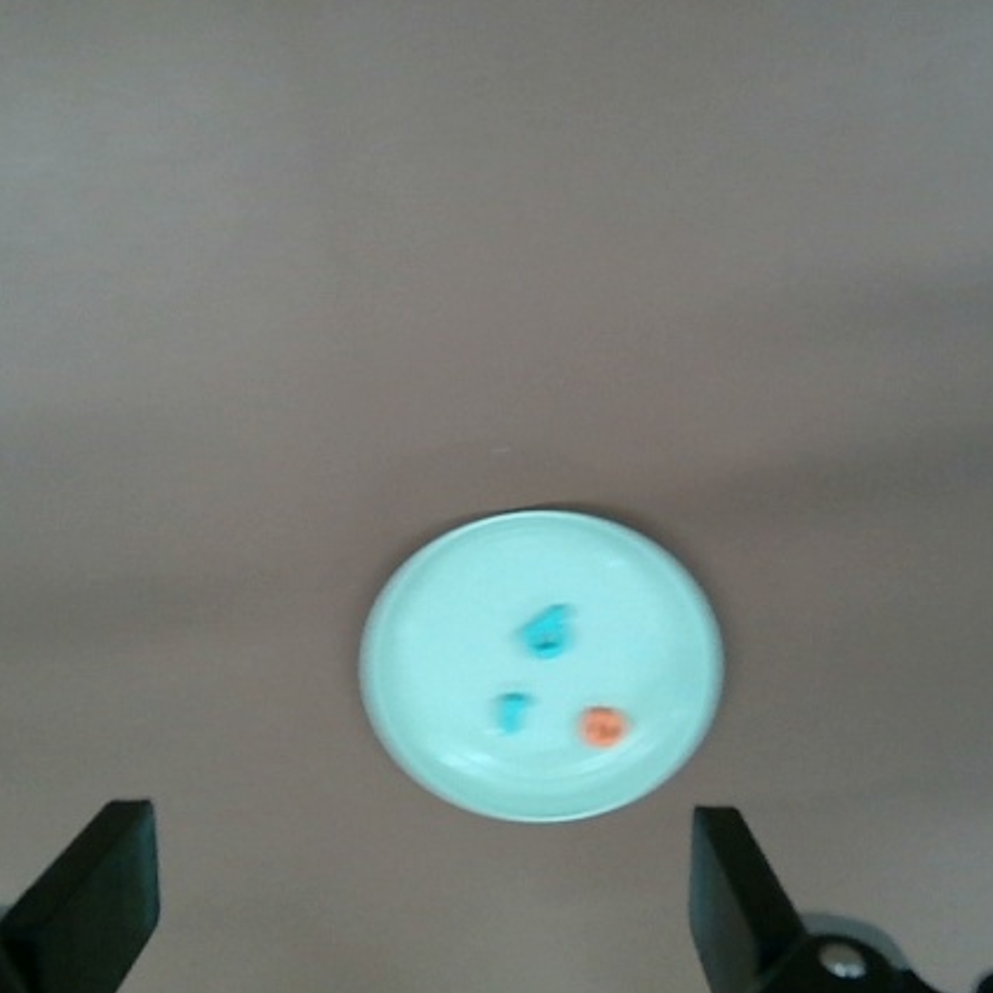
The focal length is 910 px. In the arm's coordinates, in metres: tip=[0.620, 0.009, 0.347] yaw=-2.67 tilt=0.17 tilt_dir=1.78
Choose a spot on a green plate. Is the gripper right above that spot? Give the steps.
Green plate: pixel (441, 681)
Spot straight below the gripper: (494, 427)
Error right in the image ≈ -0.033 m
Error up in the image ≈ -0.154 m
Image right, in the arm's axes = (cos(yaw), sin(yaw)) = (cos(-2.67), sin(-2.67)) = (-0.891, -0.454)
Image up, in the arm's axes = (-sin(yaw), cos(yaw)) = (0.454, -0.891)
Move = error right * image right + error up * image up = -0.033 * (-0.891, -0.454) + (-0.154) * (0.454, -0.891) = (-0.041, 0.152) m
Target = tip + move = (0.620, 0.009) + (-0.041, 0.152) = (0.579, 0.161) m
Distance to move = sqrt((-0.041)^2 + 0.152^2) = 0.157 m
Lined up (within 0.02 m)? 0.157 >= 0.02, so no
